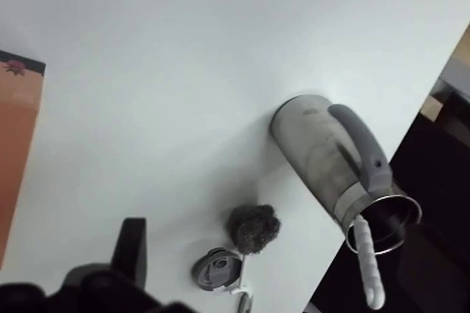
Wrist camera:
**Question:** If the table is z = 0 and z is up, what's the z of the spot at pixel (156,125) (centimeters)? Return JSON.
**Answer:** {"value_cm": 0.0}

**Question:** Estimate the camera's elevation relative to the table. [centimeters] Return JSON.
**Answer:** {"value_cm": 57.2}

